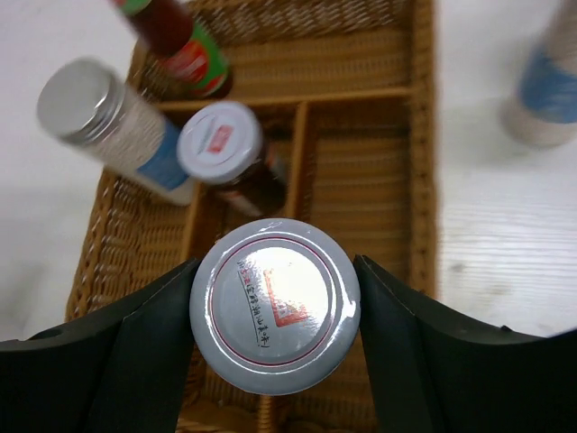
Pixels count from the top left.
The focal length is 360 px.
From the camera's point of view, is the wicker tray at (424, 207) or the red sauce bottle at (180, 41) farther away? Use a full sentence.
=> Of the red sauce bottle at (180, 41) and the wicker tray at (424, 207), the one with the larger depth is the red sauce bottle.
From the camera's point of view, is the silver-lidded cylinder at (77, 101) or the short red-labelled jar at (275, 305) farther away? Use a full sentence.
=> Of the short red-labelled jar at (275, 305) and the silver-lidded cylinder at (77, 101), the one with the larger depth is the silver-lidded cylinder.
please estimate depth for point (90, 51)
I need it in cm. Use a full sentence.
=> In this image, the depth of point (90, 51) is roughly 48.3 cm.
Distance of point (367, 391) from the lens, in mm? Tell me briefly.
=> The depth of point (367, 391) is 267 mm.
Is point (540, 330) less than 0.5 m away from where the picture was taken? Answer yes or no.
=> yes
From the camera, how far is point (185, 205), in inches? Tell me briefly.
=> Measured from the camera, point (185, 205) is 14.1 in away.
